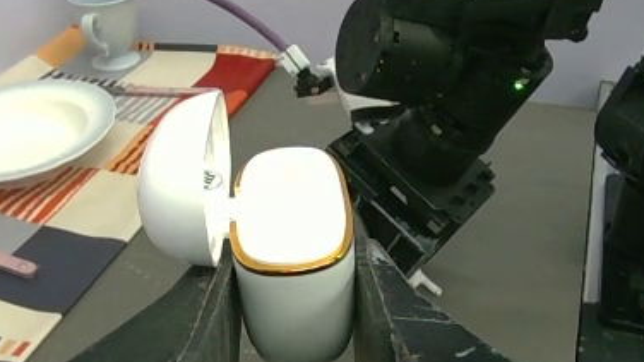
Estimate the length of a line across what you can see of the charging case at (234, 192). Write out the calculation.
True size ≈ 5.3 cm
Edge pixels: (163, 117), (352, 316)
Apparent size = √((352 − 163)² + (316 − 117)²) = 274 px
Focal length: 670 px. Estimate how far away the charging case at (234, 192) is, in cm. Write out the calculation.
Depth = focal length × true size / apparent size = 670 × 5.3 / 274 = 13.0 cm
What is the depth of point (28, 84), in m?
0.766
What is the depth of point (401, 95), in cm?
36.6
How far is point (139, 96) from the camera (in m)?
0.808
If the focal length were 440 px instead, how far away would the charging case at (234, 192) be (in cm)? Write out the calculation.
Depth = focal length × true size / apparent size = 440 × 5.3 / 274 = 8.5 cm
